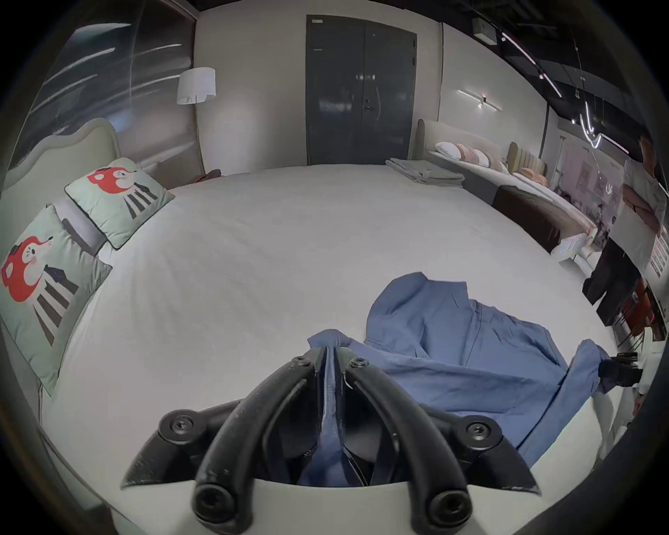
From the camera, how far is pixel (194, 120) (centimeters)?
About 150.4cm.

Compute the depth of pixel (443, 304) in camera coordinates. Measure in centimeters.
About 26.6cm.

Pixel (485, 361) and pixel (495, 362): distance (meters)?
About 0.019m.

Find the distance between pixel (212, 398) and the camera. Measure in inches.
About 6.6in.

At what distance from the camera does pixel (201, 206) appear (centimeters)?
About 57.4cm.

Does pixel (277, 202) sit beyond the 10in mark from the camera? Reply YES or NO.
YES.

